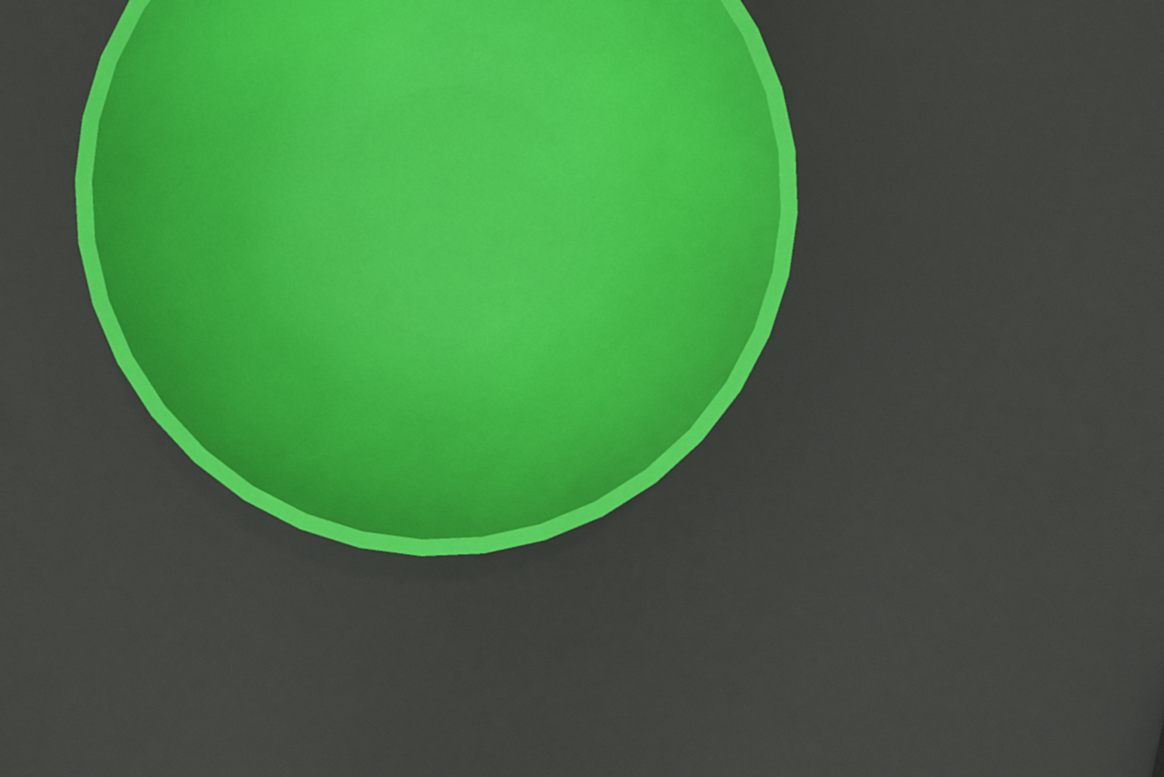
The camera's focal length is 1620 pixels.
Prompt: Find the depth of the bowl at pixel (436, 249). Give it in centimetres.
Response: 33.7

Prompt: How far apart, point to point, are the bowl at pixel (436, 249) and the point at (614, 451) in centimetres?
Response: 6.1

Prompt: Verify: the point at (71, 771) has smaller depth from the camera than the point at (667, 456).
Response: No

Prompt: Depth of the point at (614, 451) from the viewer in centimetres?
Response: 31.1

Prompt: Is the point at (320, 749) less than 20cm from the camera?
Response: No

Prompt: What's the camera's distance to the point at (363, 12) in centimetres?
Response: 32.7

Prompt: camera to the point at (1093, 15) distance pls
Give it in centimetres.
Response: 33.9

